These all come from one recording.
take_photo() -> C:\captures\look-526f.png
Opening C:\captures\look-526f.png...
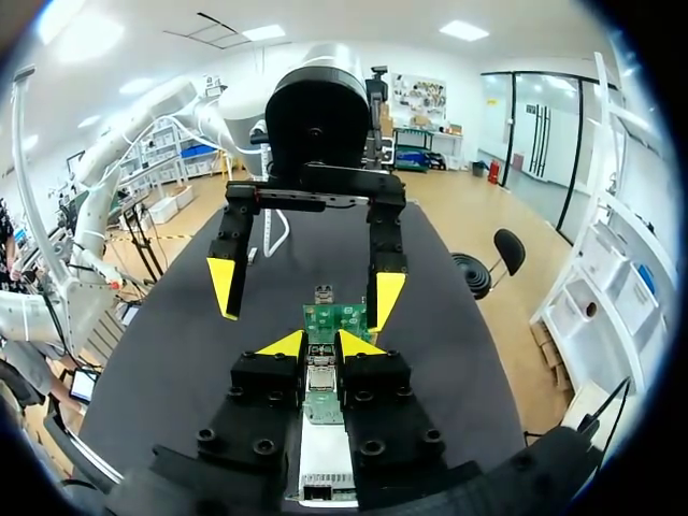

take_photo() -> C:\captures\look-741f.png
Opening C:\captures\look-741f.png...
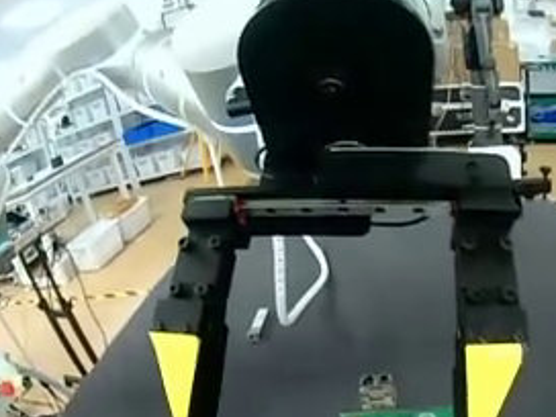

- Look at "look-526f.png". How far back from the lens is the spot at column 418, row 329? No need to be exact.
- 13 inches
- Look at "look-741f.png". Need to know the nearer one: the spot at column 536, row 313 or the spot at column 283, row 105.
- the spot at column 283, row 105
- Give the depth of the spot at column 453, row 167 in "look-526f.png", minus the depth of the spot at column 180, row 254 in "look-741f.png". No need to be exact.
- 138 inches
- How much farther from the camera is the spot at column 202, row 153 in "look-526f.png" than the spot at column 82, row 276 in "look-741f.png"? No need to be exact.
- 21 inches
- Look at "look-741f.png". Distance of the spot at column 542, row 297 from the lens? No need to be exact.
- 16 inches
